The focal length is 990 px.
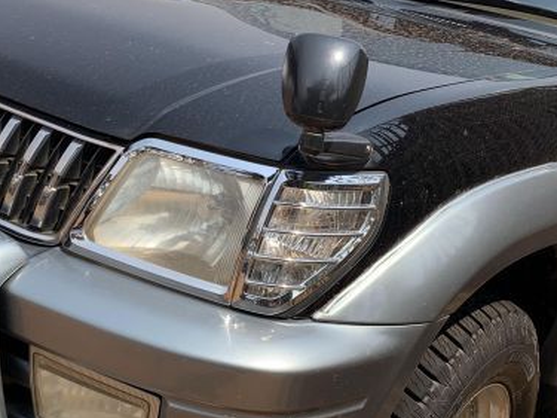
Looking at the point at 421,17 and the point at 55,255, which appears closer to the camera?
the point at 55,255

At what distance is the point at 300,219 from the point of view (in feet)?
5.79

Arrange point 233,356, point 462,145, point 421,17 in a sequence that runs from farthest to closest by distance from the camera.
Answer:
point 421,17, point 462,145, point 233,356

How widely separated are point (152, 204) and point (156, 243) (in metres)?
0.07

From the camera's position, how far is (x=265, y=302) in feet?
5.76

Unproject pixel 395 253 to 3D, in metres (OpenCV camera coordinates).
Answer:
(0.22, 0.08, 1.86)

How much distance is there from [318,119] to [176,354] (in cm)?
47

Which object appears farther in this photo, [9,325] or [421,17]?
[421,17]

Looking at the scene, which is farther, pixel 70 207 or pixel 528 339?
pixel 528 339

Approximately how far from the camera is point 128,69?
197 centimetres

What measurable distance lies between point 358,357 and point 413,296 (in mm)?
173

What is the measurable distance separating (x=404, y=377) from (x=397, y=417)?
0.14 metres

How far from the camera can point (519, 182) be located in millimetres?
2173

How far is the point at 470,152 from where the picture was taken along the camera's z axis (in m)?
2.05

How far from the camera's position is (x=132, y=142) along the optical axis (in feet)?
6.04

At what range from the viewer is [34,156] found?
1907mm

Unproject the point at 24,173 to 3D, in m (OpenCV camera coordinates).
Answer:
(-0.49, -0.07, 1.91)

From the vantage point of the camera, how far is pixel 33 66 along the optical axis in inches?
78.3

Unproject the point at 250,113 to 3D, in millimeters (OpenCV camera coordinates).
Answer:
(-53, -177, 1840)

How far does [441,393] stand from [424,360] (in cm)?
8

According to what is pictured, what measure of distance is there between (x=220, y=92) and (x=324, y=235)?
1.16ft

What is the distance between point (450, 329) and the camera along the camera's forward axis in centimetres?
214

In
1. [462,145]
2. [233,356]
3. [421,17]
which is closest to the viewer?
[233,356]
